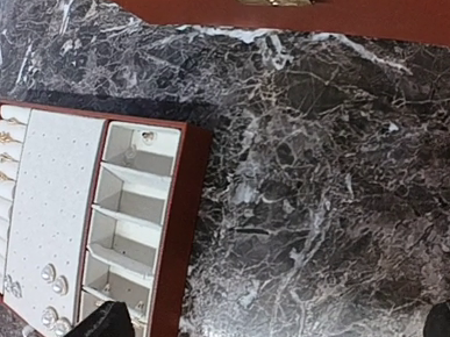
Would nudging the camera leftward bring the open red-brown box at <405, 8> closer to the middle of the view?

no

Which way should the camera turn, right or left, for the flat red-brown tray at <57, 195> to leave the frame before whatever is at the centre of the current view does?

right

